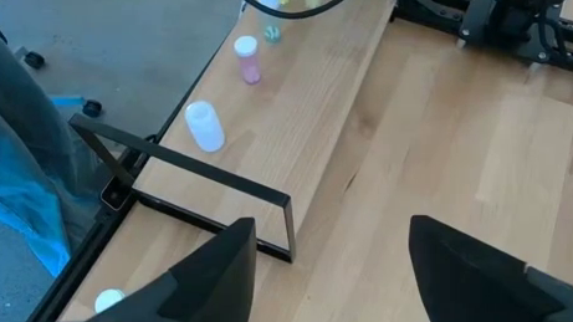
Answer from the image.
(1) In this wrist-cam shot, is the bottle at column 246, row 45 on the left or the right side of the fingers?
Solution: left
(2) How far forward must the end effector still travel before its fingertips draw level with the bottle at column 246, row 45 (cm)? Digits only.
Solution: 39.0
